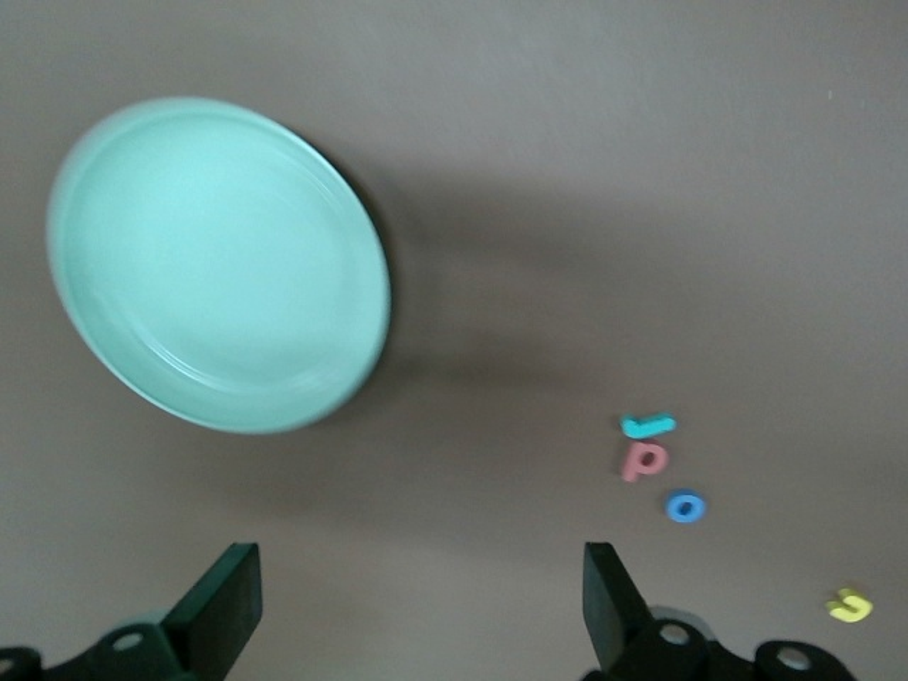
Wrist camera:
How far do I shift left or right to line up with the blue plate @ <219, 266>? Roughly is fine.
left: 14 centimetres
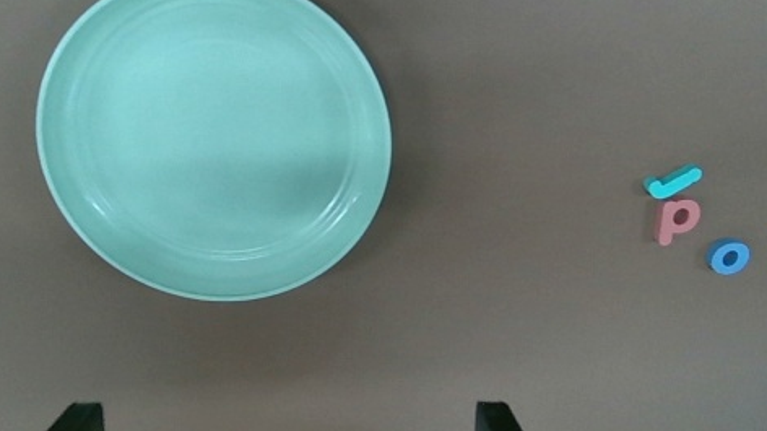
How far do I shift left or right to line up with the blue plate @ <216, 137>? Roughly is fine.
left: 6 centimetres
